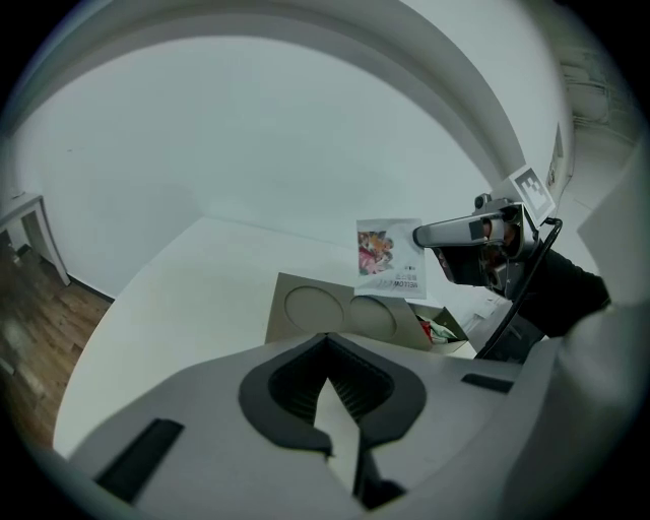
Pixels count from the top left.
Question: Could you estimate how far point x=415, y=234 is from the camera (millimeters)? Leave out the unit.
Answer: 161

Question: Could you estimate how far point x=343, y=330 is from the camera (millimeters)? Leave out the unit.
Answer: 174

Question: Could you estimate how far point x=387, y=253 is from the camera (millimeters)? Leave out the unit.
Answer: 173

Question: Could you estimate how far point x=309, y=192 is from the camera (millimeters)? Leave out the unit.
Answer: 447

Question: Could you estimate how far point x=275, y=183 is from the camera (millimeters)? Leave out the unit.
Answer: 413

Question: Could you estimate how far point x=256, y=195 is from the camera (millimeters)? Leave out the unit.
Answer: 420

